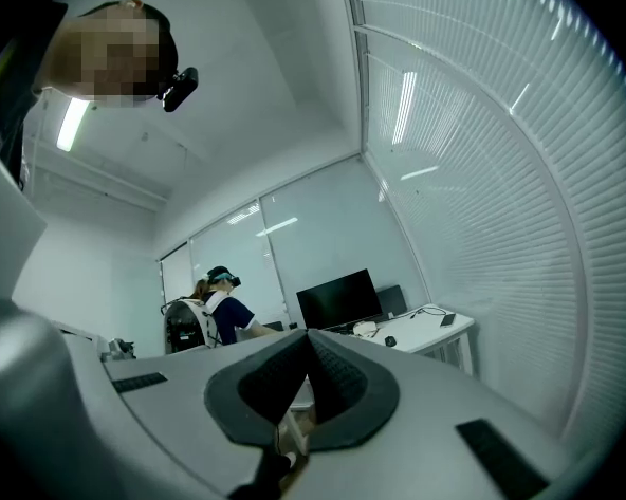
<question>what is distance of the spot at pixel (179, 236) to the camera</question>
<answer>Close to 83.6 inches.</answer>
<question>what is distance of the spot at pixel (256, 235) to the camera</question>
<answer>Close to 68.1 inches.</answer>
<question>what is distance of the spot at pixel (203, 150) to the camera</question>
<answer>Close to 82.4 inches.</answer>
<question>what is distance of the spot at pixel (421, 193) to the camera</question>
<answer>Close to 35.0 inches.</answer>
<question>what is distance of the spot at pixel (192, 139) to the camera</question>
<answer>Close to 72.9 inches.</answer>
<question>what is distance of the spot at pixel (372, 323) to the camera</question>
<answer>Close to 44.0 inches.</answer>
